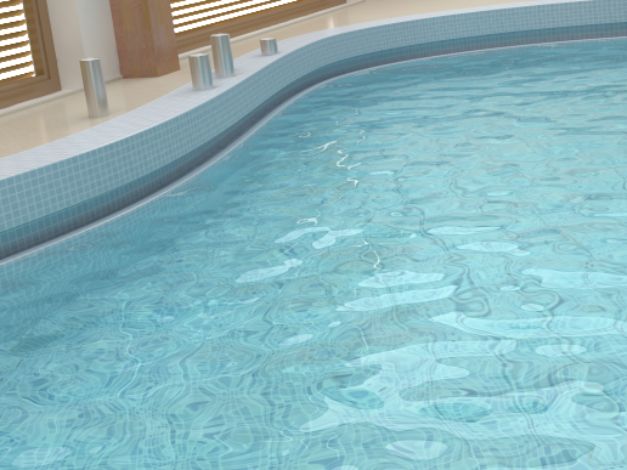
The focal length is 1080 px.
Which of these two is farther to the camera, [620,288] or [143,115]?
[143,115]

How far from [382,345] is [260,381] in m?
0.37

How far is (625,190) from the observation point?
170 inches

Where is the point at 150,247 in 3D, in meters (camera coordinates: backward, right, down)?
(-4.39, -0.65, 0.04)

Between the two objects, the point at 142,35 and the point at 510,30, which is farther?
the point at 510,30

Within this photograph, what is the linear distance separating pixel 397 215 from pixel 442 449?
198 centimetres

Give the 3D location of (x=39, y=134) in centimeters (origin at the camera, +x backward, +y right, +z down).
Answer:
(-576, -142, -53)

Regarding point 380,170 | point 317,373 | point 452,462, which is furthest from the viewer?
point 380,170

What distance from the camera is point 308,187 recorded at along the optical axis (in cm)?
502

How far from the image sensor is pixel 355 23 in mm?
9626

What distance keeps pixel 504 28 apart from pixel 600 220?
513 cm

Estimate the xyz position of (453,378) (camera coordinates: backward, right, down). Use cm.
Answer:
(-284, 37, 38)

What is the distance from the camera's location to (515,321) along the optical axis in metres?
3.15

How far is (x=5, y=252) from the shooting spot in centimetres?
453

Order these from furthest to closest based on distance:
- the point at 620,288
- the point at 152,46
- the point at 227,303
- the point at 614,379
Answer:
the point at 152,46 → the point at 227,303 → the point at 620,288 → the point at 614,379

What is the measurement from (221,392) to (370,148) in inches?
114

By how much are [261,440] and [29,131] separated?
3.64 m

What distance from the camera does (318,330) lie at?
10.8 feet

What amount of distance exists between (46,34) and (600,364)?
534cm

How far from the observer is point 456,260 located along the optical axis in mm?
3749

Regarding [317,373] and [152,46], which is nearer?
[317,373]

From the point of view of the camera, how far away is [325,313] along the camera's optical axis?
3419mm

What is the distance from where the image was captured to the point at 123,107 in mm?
6324
